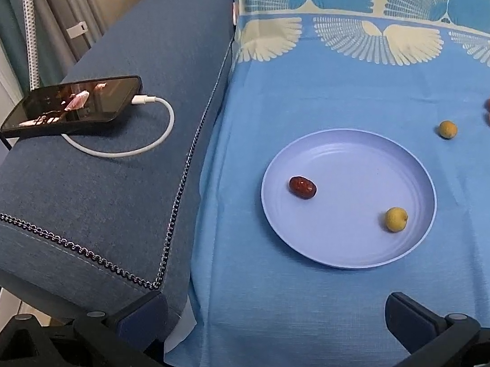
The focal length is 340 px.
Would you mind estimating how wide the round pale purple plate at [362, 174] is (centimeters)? 20.0 cm wide.
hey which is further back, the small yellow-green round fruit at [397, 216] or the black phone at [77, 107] The small yellow-green round fruit, I'd say.
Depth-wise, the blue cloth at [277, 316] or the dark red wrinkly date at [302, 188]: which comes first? The blue cloth, by the look of it.
